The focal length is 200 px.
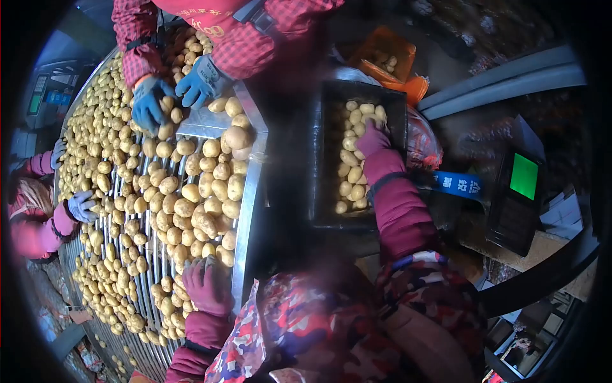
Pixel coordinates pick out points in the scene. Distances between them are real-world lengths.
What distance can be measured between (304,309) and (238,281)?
240mm

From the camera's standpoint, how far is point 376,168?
1.405 ft

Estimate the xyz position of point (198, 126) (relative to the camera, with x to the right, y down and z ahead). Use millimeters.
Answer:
(-252, -152, 388)

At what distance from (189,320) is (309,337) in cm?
33.1

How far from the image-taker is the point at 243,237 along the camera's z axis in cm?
35.9

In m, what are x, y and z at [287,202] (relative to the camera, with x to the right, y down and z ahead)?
(-0.088, 0.046, 0.861)

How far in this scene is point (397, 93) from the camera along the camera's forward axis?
46.2 cm

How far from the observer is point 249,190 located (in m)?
0.363

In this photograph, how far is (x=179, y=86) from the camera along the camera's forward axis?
0.290 m

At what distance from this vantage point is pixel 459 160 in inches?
43.06

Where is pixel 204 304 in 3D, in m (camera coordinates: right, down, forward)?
(-0.213, 0.236, 0.318)

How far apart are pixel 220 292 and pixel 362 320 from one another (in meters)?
0.308

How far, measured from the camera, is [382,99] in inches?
21.31

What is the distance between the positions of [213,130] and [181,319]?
49.7cm

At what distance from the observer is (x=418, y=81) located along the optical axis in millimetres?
617

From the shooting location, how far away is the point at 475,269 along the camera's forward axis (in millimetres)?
1080

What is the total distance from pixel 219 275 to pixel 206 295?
54 millimetres
